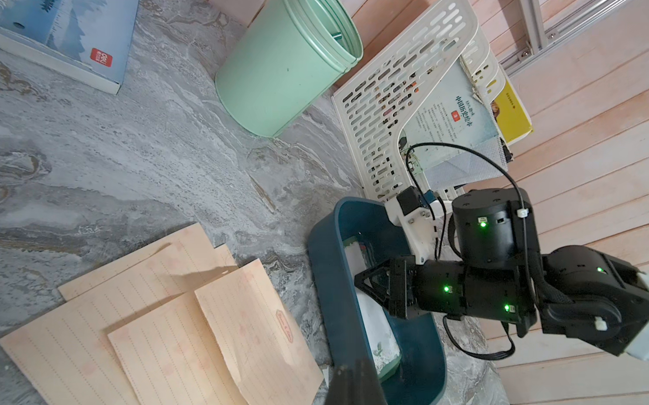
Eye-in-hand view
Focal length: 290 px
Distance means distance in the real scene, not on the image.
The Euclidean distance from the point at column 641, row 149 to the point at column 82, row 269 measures 89.2 cm.
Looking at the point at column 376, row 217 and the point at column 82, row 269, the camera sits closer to the point at column 82, row 269.
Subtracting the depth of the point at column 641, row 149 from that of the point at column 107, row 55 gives -26.1 cm.
